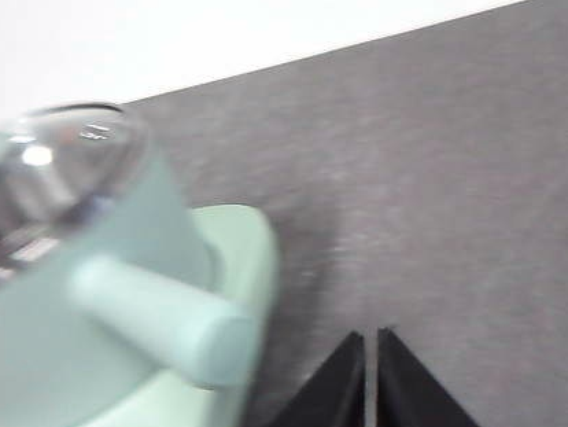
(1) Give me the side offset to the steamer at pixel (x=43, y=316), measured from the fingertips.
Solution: 131 mm to the left.
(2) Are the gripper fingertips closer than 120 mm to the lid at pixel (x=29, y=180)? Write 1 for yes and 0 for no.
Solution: 0
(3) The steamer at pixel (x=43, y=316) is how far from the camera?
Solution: About 250 mm.
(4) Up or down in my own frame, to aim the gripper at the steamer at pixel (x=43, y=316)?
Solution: Down.
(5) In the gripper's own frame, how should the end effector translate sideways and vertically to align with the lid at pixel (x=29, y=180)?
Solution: 159 mm to the left / 23 mm down.
